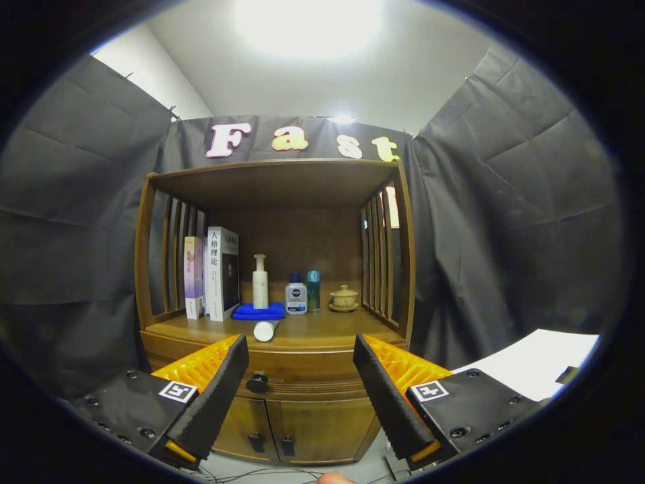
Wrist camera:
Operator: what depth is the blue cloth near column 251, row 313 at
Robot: 52.5 cm
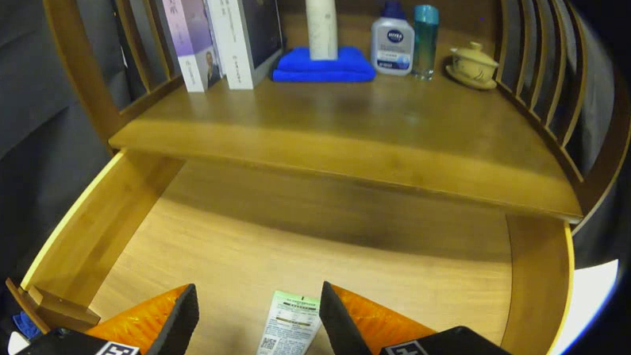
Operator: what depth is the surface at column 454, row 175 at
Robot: 19.4 cm
